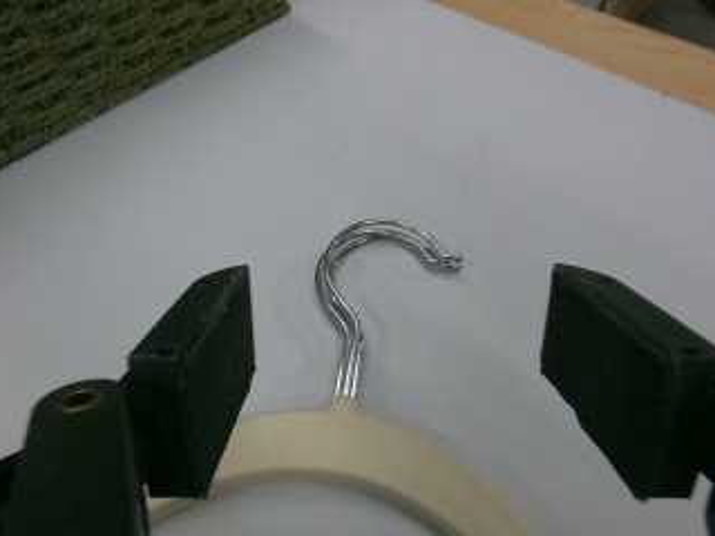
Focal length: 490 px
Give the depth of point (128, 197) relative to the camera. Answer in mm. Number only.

229

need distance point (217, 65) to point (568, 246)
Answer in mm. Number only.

221

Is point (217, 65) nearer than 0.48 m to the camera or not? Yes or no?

yes

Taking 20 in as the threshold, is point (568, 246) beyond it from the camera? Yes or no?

no

